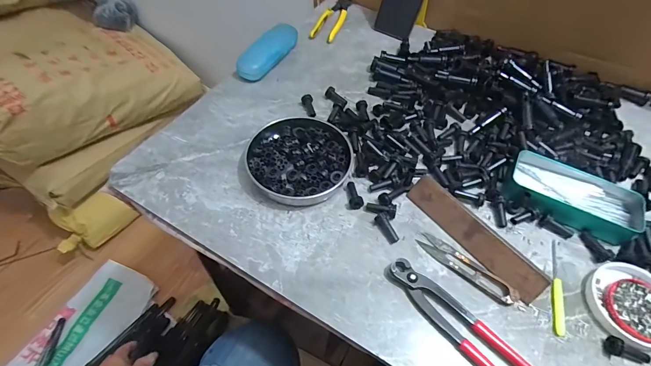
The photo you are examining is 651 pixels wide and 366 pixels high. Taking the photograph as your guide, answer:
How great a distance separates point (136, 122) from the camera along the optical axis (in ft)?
3.87

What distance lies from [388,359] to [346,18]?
0.66m

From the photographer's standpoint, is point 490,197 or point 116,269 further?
point 116,269

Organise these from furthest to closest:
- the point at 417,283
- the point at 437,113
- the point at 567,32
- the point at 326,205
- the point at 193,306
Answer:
the point at 193,306
the point at 567,32
the point at 437,113
the point at 326,205
the point at 417,283

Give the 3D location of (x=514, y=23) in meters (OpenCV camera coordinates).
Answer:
(0.366, -0.308, 0.669)

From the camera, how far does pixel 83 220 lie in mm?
1175

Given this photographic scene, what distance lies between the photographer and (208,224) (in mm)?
425

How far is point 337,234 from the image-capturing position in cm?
42.2

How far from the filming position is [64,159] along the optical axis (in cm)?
111.3

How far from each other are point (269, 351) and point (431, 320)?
26.1 centimetres

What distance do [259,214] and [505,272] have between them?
296mm

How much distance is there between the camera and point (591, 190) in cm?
46.0

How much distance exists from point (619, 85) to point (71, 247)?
1.60m

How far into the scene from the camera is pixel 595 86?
0.60 m

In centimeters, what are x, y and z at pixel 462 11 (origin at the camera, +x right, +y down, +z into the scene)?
(27.1, -33.9, 68.2)

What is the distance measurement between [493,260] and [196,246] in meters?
0.35

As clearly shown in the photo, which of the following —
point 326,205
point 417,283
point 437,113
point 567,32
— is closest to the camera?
point 417,283

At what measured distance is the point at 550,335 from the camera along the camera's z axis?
0.36m

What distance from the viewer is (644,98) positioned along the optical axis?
0.59 metres

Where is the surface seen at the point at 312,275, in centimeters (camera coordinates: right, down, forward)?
(-1.5, 10.5, 39.1)

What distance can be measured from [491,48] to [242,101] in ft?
1.62

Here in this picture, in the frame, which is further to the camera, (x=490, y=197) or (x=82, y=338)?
(x=82, y=338)

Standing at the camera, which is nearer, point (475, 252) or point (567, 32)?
point (475, 252)
